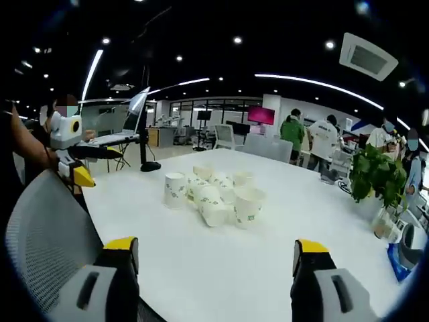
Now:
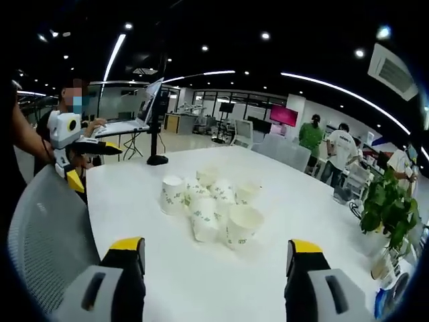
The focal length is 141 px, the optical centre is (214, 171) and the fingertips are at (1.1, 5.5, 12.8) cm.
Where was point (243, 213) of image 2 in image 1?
[248, 191]
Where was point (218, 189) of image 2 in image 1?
[216, 180]
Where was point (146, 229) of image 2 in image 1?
[155, 224]
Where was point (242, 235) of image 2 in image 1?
[250, 210]
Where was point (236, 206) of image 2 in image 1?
[240, 187]
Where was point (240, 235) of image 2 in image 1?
[249, 211]
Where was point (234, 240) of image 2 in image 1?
[244, 218]
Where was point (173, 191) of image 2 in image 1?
[177, 184]
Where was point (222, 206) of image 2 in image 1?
[225, 193]
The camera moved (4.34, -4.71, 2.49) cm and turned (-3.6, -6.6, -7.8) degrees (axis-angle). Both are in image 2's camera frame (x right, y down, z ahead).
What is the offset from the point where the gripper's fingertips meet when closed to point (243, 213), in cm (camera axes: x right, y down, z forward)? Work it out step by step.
In image 1: (248, 191)
Lens distortion: small
Without the rotation = (248, 191) rotated by (3.6, 6.6, 7.8) degrees = (263, 188)
Shift in y = 188 − 213 = -25 px
Pixels from centre = 188 − 171 = 17 px
Depth = (focal length × move down − pixels from centre × move ahead) ÷ shift = (141 × (-4.71) − 17 × 2.49) ÷ (-25) = (-664.11 − 42.33) ÷ (-25) = -706.44 ÷ (-25) = 28.3 cm
Right of the camera ≈ 6.0 cm
Down from the camera ≈ 8.6 cm
From the fingertips = (right, down, depth) − fingertips = (6.0, 8.6, 28.3) − (1.1, 5.5, 12.8) = (4.9, 3.1, 15.5) cm
Between the fingers? no
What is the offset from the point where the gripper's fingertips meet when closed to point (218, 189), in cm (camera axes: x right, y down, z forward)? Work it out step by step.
In image 1: (216, 180)
Lens distortion: small
Without the rotation = (216, 180) rotated by (3.6, 6.6, 7.8) degrees = (232, 172)
Shift in y = 172 − 189 = -17 px
Pixels from centre = 172 − 171 = 1 px
Depth = (focal length × move down − pixels from centre × move ahead) ÷ shift = (141 × (-4.71) − 1 × 2.49) ÷ (-17) = (-664.11 − 2.49) ÷ (-17) = -666.6 ÷ (-17) = 39.2 cm
Right of the camera ≈ 0.9 cm
Down from the camera ≈ 4.9 cm
From the fingertips = (right, down, depth) − fingertips = (0.9, 4.9, 39.2) − (1.1, 5.5, 12.8) = (-0.2, -0.6, 26.4) cm
Between the fingers? no
